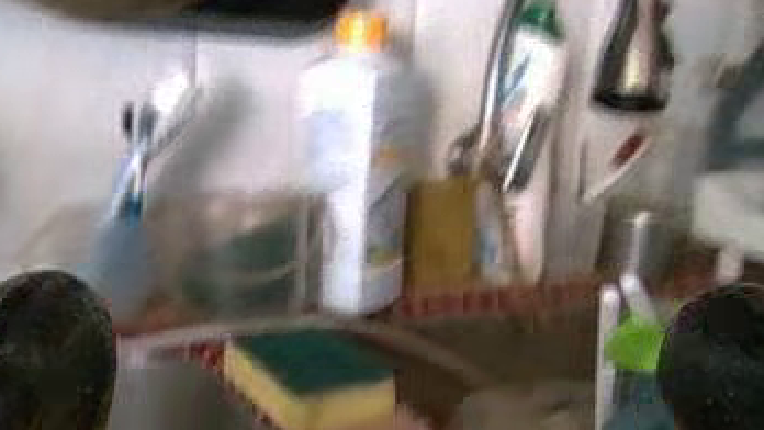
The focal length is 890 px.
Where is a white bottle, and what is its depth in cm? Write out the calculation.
Position in the image: (358, 97)
Endpoints: (360, 12), (360, 312)
Apparent size = 312 - 12 = 300 px
Actual size ≈ 22.2 cm
Depth = focal length · actual size / apparent size = 890 · 22.2 / 300 = 65.9 cm
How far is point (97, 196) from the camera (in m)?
0.665
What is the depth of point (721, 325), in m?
0.094
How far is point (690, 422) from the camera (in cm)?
9.6
